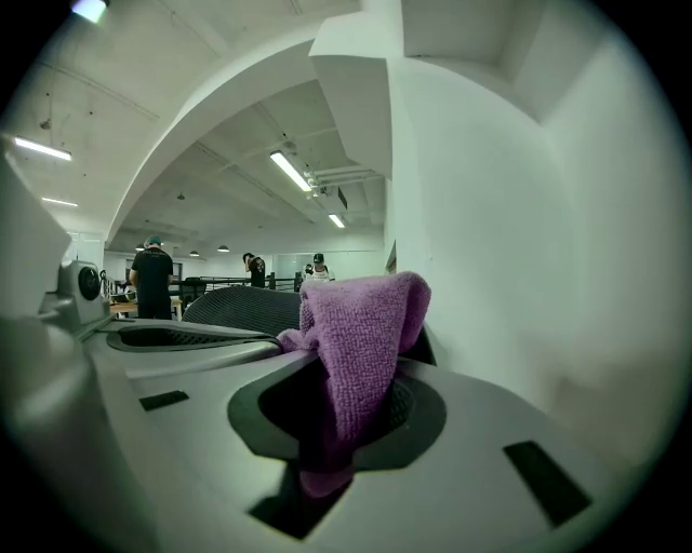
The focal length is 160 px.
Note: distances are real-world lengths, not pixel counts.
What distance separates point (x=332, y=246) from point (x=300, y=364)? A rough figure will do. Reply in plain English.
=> Measured point to point, point (x=332, y=246) and point (x=300, y=364) are 4.88 m apart.
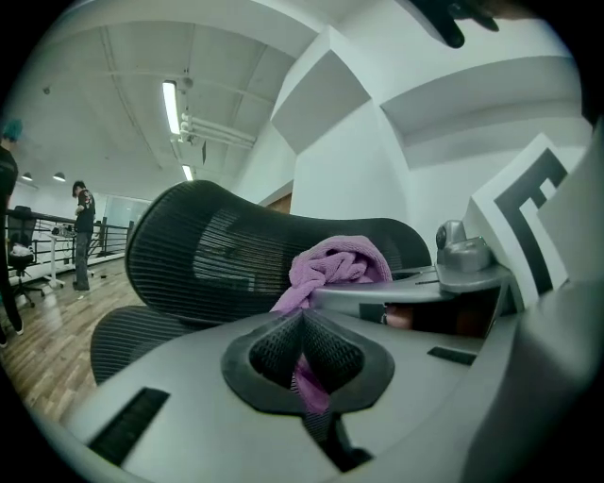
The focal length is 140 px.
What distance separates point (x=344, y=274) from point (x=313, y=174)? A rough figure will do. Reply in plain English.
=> Measured point to point, point (x=344, y=274) and point (x=313, y=174) are 0.46 m apart.
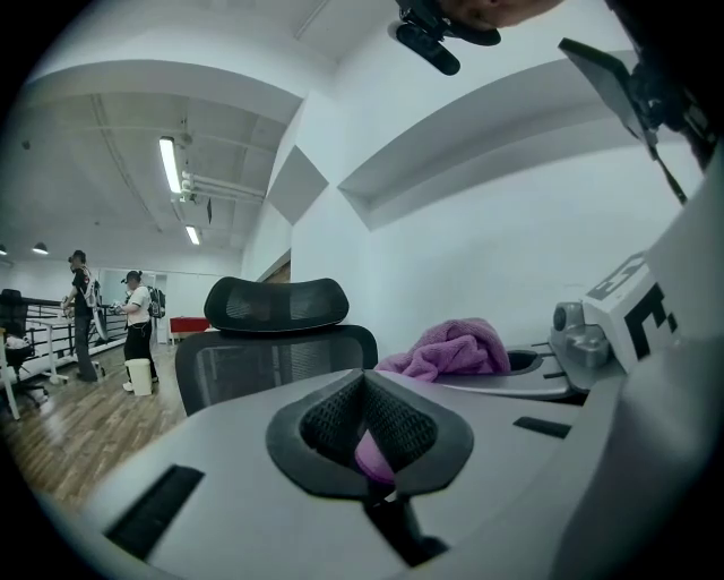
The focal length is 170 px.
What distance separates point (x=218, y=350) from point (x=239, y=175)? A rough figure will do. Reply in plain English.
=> Measured point to point, point (x=218, y=350) and point (x=239, y=175) are 3.12 m apart.
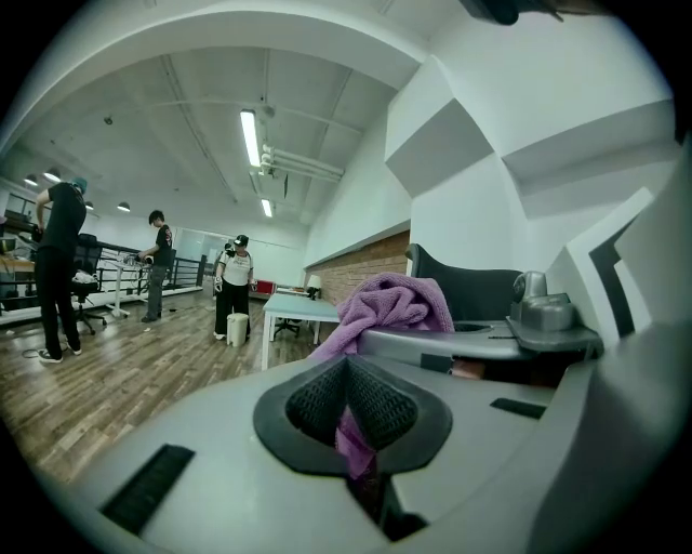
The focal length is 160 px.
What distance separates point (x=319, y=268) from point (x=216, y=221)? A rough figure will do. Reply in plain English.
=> Measured point to point, point (x=319, y=268) and point (x=216, y=221) are 3.73 m apart.
